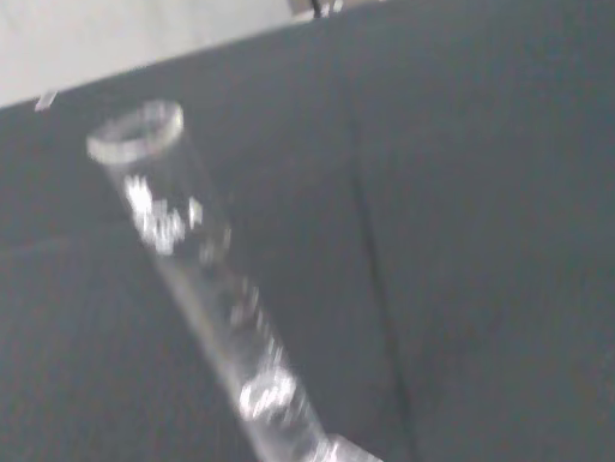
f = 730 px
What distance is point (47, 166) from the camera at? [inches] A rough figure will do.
27 inches
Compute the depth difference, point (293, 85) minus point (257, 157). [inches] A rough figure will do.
4 inches
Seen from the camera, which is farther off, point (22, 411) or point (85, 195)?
Point (85, 195)
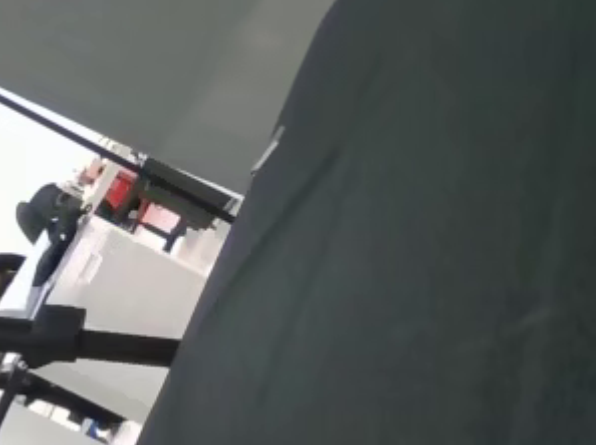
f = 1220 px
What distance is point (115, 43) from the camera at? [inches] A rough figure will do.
54 inches
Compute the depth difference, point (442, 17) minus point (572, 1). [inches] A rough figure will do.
7 inches
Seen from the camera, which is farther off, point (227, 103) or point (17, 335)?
Point (227, 103)
